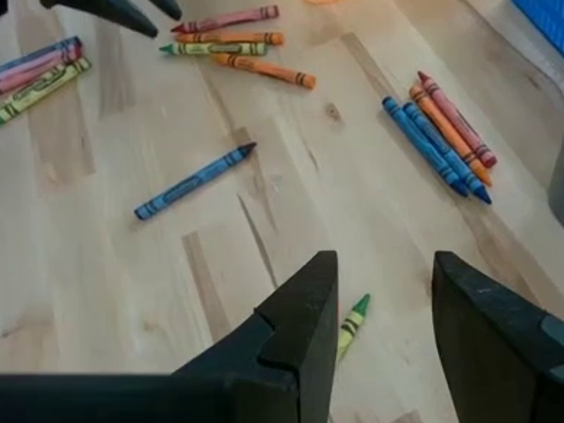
1. How far across, left or right, is the orange wax crayon at <418, 93> from the jaws? Roughly is fine. Tell me briefly.
Roughly 4cm to the right.
2. how far forward along the gripper's pointing direction is the blue crayon at <234, 157> relative to the finger tips
Roughly is fine. Tell me briefly.
Close to 22cm.
3. Is the orange wax crayon at <418, 93> still farther away than 16cm along the line the tool tip is pointing?
yes
